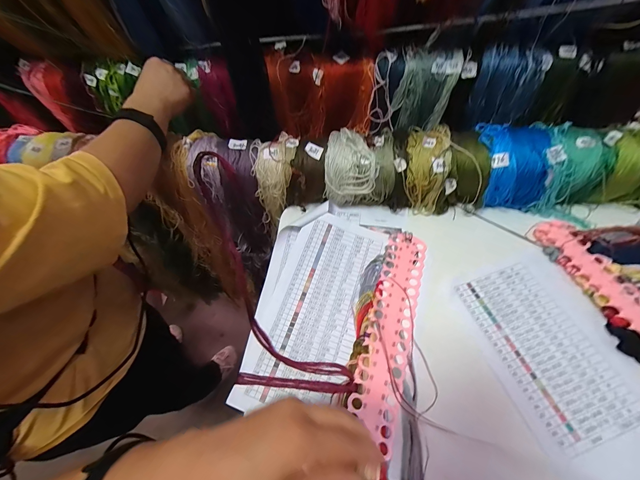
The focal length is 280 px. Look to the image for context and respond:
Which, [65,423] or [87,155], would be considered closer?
[87,155]

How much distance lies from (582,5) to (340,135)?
0.369 metres

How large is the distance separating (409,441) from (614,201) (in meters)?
0.473

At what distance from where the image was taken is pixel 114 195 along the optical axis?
1.048 feet

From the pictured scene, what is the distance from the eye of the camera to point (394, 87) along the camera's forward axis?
1.602 ft

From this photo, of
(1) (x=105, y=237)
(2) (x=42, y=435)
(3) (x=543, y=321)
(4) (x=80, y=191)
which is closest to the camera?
(4) (x=80, y=191)

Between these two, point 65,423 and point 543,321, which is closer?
point 543,321

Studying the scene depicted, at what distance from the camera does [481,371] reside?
1.103 ft

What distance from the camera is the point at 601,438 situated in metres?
0.296

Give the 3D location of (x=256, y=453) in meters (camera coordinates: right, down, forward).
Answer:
(-0.038, 0.128, 0.167)

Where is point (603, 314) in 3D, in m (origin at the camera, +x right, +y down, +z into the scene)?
(0.364, 0.096, 0.357)

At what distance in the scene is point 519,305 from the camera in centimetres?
37.8

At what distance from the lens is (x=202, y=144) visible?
0.453m

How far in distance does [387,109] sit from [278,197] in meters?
0.262

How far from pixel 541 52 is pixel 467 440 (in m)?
0.565

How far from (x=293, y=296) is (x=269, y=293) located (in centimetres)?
3.6

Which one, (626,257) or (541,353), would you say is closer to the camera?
(541,353)

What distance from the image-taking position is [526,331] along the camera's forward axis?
0.359 metres

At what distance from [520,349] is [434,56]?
1.497 feet

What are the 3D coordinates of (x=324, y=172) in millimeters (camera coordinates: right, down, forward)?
(6, -105, 433)

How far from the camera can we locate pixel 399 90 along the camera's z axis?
0.492m

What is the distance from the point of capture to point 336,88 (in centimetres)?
50.3

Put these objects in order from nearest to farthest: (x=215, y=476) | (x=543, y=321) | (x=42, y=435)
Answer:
(x=215, y=476), (x=543, y=321), (x=42, y=435)
